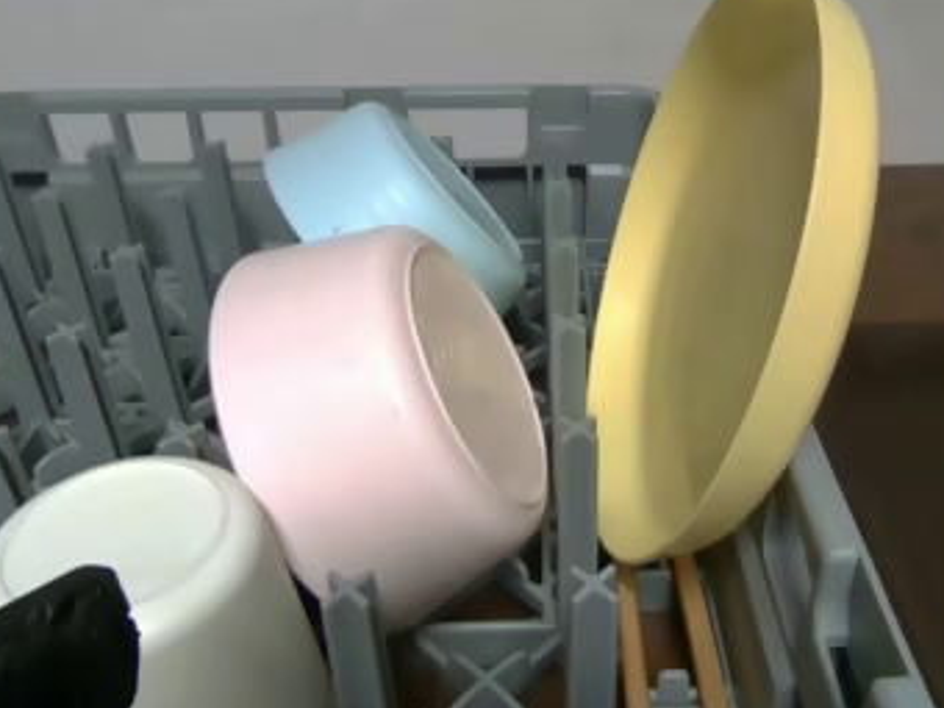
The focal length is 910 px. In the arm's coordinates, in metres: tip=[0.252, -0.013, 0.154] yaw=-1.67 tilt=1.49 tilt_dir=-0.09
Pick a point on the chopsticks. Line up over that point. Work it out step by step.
Chopsticks: at (639, 698)
Spot straight below the gripper: below the picture
Offset right in the picture ~ 0.027 m
Offset up in the picture ~ 0.097 m
Picture right, in the arm's axes = (cos(yaw), sin(yaw)) = (cos(-1.67), sin(-1.67)) = (-0.099, -0.995)
Picture up, in the arm's axes = (-sin(yaw), cos(yaw)) = (0.995, -0.099)
Move = offset right * picture right + offset up * picture up = 0.027 * (-0.099, -0.995) + 0.097 * (0.995, -0.099) = (0.094, -0.036) m
Goal = tip + move = (0.252, -0.013) + (0.094, -0.036) = (0.346, -0.049) m
Distance to move = sqrt(0.094**2 + (-0.036)**2) = 0.101 m
Lined up before the move (within 0.02 m)? 0.101 >= 0.02, so no
